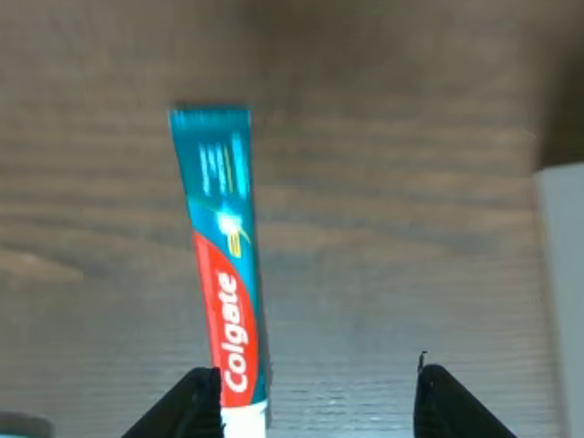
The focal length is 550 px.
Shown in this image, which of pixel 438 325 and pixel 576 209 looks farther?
pixel 438 325

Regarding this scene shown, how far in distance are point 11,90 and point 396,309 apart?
0.196 metres

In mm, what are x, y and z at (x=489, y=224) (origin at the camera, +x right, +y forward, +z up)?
(87, 240, -3)

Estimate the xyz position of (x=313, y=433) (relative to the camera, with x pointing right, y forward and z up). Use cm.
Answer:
(0.9, 24.4, -9.4)

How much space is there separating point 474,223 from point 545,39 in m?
0.087

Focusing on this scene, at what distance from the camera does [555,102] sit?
0.238 metres

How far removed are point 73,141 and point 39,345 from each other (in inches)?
3.58

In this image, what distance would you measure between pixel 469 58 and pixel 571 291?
0.107 m

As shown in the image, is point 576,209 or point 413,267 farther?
point 413,267

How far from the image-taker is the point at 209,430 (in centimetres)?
9.0

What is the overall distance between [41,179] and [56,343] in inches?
2.87

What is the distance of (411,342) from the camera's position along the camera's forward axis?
0.242 meters

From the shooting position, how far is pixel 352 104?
24.1cm

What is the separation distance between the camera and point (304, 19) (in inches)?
9.46

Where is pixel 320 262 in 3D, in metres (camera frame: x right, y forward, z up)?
(0.012, 0.242, -0.019)

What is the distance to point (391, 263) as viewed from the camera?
0.793ft

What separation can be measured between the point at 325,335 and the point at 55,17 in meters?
0.184

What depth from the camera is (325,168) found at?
241mm

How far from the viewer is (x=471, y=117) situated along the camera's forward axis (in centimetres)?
23.9

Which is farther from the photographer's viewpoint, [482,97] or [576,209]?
[482,97]

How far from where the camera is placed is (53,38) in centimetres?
24.3
